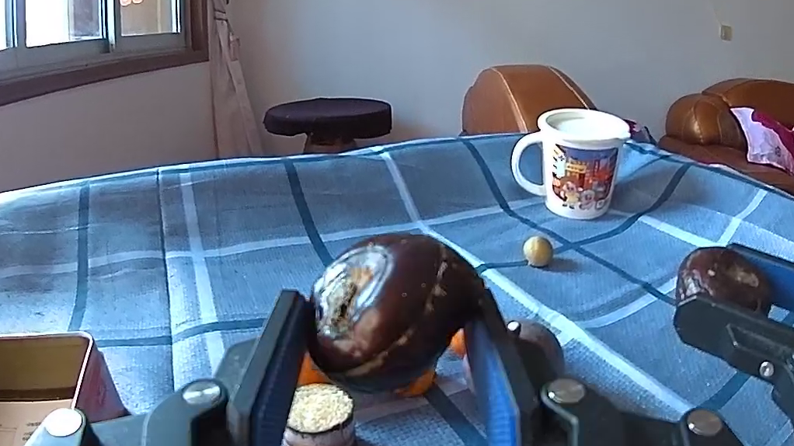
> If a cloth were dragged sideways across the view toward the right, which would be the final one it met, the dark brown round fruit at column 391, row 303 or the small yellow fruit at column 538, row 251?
the small yellow fruit
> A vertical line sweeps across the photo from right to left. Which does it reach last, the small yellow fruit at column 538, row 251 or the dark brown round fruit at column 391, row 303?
the dark brown round fruit
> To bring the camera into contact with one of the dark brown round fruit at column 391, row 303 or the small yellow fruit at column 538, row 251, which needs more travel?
the small yellow fruit
